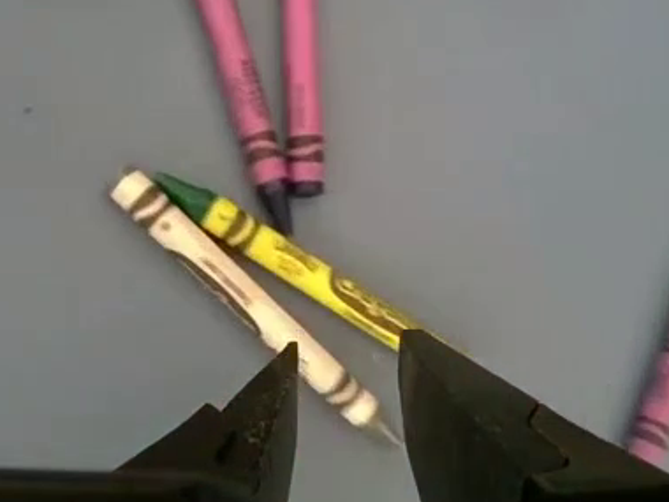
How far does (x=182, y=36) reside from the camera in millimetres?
133

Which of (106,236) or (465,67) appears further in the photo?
(465,67)

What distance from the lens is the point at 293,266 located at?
0.428ft

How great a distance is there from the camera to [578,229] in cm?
16.8

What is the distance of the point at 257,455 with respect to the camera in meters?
0.060

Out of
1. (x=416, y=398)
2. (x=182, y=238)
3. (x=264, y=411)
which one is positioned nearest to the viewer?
(x=264, y=411)

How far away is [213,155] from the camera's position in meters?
0.134

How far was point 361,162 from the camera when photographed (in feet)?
0.482

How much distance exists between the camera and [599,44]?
0.177 metres

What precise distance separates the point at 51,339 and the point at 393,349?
0.260 feet

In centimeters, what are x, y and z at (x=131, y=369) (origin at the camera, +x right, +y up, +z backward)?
(-4.6, -2.6, -12.3)

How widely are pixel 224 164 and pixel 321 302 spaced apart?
40 millimetres

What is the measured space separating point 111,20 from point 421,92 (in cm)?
8.0

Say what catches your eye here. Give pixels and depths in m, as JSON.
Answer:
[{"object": "white crayon", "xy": [243, 295], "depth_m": 0.126}]

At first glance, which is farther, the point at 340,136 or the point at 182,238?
the point at 340,136

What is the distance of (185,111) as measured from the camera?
0.434 feet

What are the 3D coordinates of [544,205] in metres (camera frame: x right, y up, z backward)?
(0.058, 0.013, -0.165)

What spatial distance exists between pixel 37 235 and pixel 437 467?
0.094 metres
